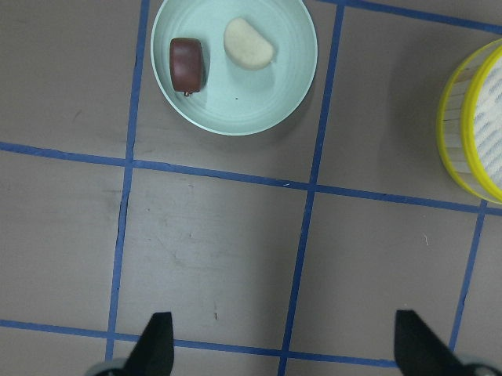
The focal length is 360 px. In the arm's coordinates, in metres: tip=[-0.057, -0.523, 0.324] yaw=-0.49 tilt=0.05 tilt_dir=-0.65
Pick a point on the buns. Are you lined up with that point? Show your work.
Buns: pixel (249, 44)
Spot straight below the gripper: (251, 205)
Error right in the image ≈ -0.001 m
Error up in the image ≈ 0.200 m
Image right, in the arm's axes = (cos(yaw), sin(yaw)) = (cos(-0.49), sin(-0.49)) = (0.882, -0.471)
Image up, in the arm's axes = (-sin(yaw), cos(yaw)) = (0.471, 0.882)
Move = error right × image right + error up × image up = -0.001 × (0.882, -0.471) + 0.200 × (0.471, 0.882) = (0.093, 0.177) m
Target = tip + move = (-0.057, -0.523) + (0.093, 0.177) = (0.036, -0.346) m
Distance to move = √(0.093² + 0.177²) = 0.200 m
Lined up (within 0.02 m)? 0.200 ≥ 0.02, so no
